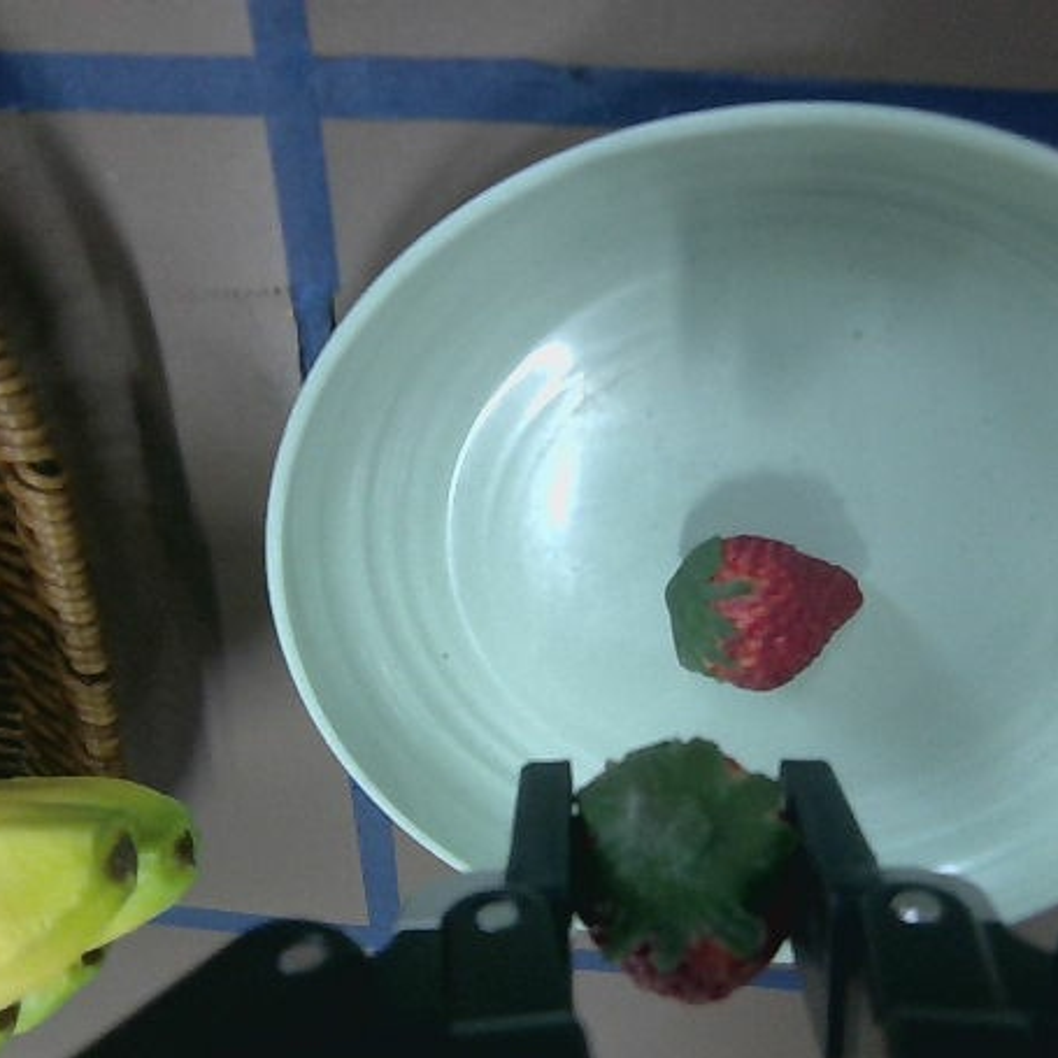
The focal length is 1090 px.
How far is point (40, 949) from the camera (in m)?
0.177
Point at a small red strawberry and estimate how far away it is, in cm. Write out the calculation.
Pixel: (756, 605)
Endpoints: (673, 578), (824, 644)
Span in pixels = √((824 - 673)² + (644 - 578)²) = 165 px
True span ≈ 3.2 cm
Distance from the camera = focal length × true span / span in pixels = 1090 × 3.2 / 165 = 21.1 cm
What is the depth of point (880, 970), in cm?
10.0
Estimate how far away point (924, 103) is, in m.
0.177
